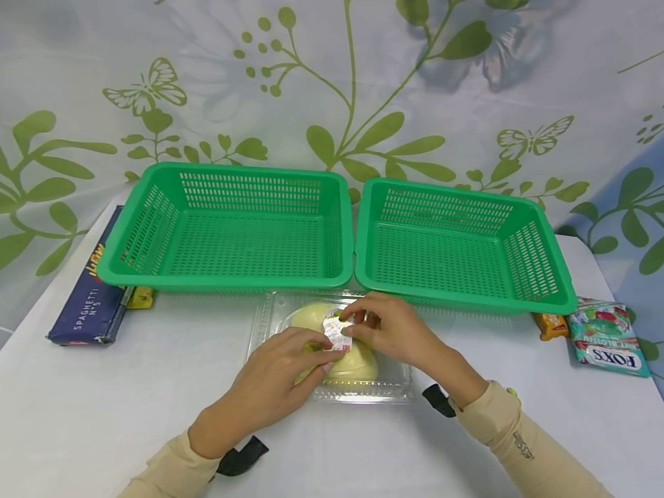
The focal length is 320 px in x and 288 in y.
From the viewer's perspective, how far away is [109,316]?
0.488m

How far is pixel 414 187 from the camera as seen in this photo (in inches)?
24.40

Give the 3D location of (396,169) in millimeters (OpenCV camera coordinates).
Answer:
(121, -165, 602)

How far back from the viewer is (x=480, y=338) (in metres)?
0.549

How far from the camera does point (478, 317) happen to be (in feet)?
1.850

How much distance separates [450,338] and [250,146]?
20.30 inches

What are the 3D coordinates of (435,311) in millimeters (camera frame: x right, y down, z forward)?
(185, 123, 569)

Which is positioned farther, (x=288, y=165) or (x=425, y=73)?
(x=288, y=165)

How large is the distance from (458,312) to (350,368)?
25.0cm

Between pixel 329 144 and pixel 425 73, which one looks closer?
pixel 425 73

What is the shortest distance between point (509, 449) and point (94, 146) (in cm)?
76.0

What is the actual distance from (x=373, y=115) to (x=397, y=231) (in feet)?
0.844

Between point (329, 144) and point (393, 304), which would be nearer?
point (393, 304)

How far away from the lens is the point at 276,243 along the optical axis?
62.2 centimetres

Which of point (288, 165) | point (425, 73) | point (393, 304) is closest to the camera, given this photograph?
point (393, 304)

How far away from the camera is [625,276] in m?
0.608

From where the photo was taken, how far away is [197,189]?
25.17 inches

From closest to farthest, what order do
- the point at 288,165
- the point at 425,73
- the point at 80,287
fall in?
the point at 425,73 < the point at 80,287 < the point at 288,165

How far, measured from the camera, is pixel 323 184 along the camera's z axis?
610 mm

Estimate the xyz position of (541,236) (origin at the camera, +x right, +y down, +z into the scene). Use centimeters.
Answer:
(37.9, -2.5, 56.7)

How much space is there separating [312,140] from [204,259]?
0.301 metres

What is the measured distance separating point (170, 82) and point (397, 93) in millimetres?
343

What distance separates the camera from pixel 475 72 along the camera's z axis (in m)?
0.450
